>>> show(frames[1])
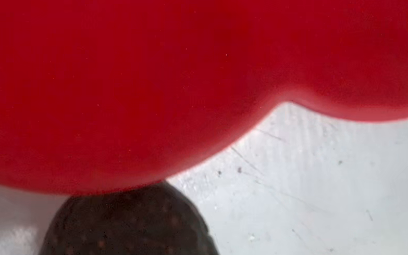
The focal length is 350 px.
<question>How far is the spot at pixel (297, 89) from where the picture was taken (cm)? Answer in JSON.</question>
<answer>{"result_cm": 7.5}</answer>
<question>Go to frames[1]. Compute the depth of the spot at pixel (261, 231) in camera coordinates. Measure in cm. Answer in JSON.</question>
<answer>{"result_cm": 14.8}</answer>
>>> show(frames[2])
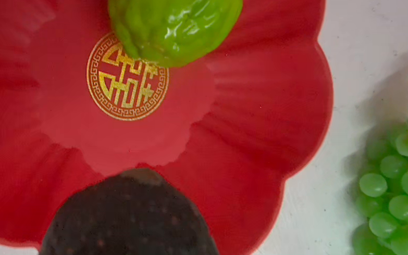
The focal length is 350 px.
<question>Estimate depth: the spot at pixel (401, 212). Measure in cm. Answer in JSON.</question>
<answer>{"result_cm": 31.3}</answer>
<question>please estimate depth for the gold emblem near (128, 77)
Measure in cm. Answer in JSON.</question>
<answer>{"result_cm": 24.1}</answer>
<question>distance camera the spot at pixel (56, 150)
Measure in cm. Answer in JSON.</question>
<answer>{"result_cm": 21.8}</answer>
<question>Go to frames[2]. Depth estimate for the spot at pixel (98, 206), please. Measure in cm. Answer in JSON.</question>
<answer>{"result_cm": 7.2}</answer>
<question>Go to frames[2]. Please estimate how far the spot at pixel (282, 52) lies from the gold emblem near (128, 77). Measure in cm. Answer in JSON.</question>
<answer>{"result_cm": 10.7}</answer>
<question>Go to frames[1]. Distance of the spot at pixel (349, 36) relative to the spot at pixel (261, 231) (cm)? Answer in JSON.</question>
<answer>{"result_cm": 8.3}</answer>
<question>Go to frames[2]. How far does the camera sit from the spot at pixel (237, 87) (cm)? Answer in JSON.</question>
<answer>{"result_cm": 27.4}</answer>
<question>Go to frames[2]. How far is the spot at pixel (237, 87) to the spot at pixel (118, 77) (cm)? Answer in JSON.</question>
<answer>{"result_cm": 8.9}</answer>
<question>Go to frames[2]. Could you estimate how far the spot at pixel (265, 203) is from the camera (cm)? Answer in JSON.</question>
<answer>{"result_cm": 24.7}</answer>
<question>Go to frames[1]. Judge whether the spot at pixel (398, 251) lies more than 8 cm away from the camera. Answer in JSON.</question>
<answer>{"result": true}</answer>
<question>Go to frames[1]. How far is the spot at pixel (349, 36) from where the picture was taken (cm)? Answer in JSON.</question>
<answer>{"result_cm": 8.9}</answer>
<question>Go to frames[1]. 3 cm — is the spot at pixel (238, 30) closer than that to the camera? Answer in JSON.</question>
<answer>{"result": false}</answer>
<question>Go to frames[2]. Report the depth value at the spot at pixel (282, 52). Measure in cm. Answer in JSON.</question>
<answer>{"result_cm": 26.0}</answer>
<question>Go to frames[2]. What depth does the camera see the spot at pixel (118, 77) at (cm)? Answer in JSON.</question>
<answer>{"result_cm": 23.8}</answer>
